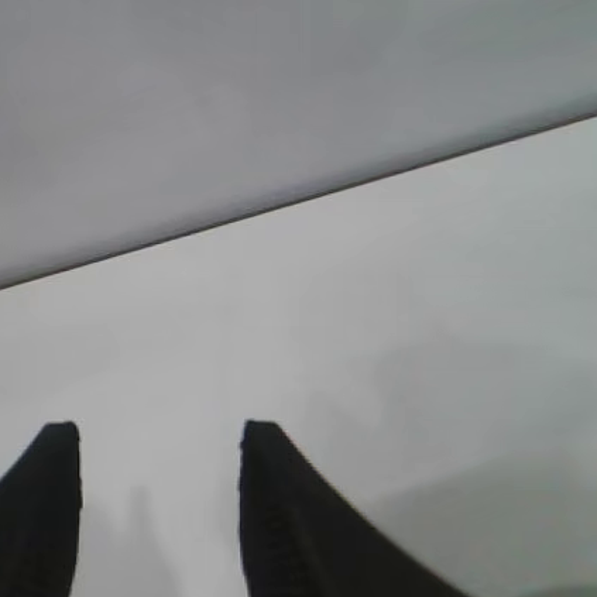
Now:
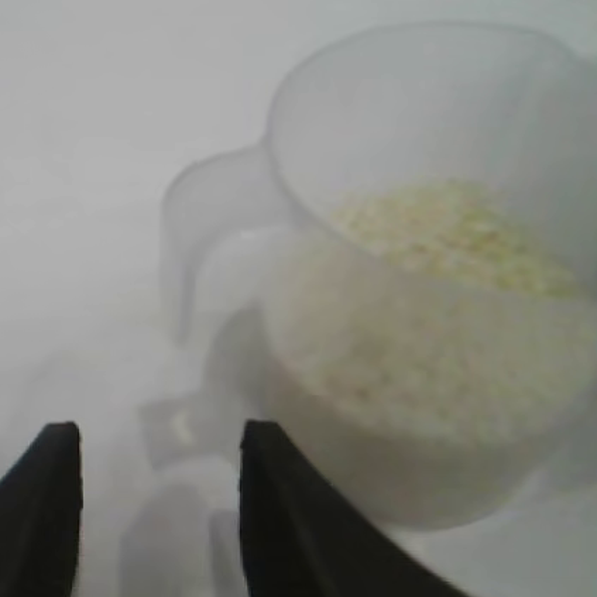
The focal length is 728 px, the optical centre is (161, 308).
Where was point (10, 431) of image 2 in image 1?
out of view
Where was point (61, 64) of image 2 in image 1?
out of view
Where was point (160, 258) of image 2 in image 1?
out of view
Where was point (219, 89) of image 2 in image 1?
hidden
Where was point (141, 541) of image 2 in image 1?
out of view
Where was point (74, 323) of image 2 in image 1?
out of view
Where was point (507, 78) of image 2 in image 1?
hidden
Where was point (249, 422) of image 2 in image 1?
on the gripper
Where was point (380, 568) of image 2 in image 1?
on the gripper
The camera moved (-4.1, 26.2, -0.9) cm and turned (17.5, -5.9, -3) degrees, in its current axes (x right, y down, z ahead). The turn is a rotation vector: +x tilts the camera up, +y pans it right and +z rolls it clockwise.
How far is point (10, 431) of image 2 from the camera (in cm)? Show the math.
Match in image 1: out of view, so can't triangulate
Depth by eye ~ 17.6 cm
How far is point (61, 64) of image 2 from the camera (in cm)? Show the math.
Match in image 1: out of view, so can't triangulate
Depth by eye ~ 28.6 cm
